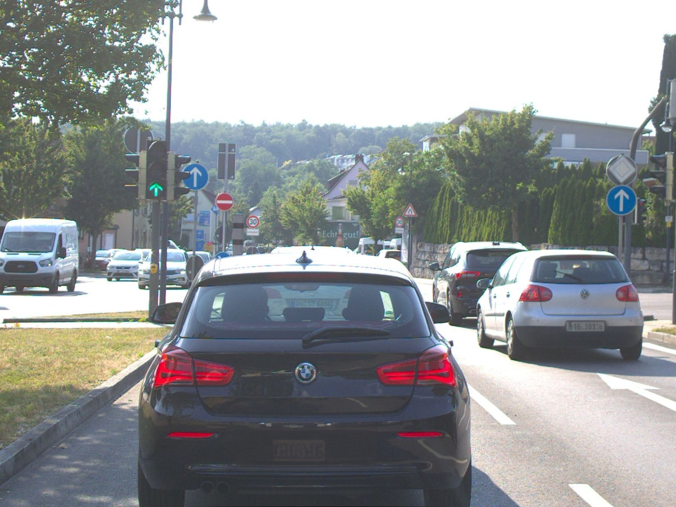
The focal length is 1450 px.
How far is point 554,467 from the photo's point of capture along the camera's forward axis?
9860 millimetres

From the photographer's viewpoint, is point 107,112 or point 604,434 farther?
point 107,112

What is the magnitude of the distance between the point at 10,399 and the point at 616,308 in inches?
342

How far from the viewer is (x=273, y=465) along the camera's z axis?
6.92 m

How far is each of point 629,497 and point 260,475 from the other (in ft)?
9.48

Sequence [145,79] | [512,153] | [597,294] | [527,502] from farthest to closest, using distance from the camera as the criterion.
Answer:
[512,153] > [597,294] > [145,79] > [527,502]

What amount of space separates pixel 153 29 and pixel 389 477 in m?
11.1

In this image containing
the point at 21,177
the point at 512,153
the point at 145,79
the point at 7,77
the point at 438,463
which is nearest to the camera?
the point at 438,463

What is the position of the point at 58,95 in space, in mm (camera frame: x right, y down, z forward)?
(-3145, -1763, 16204)

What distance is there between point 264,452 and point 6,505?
215 centimetres

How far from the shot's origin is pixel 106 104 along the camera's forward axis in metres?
16.0

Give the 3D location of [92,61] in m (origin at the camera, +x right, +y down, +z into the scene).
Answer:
(-2.57, -1.99, 15.12)

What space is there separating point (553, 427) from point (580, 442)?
84 cm

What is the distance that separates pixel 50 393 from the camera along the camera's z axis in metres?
13.1

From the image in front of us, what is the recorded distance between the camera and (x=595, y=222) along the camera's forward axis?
57.0m

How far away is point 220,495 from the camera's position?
6940 mm

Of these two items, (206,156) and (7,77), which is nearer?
(7,77)

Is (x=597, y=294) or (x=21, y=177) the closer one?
(x=597, y=294)

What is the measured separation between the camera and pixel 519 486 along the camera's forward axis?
9088 millimetres

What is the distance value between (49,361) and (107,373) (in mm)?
1852

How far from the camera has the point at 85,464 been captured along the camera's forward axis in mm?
9810

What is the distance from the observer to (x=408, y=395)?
6.95 metres

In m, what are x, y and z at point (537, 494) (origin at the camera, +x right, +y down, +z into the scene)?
(1.20, 1.45, 8.77)
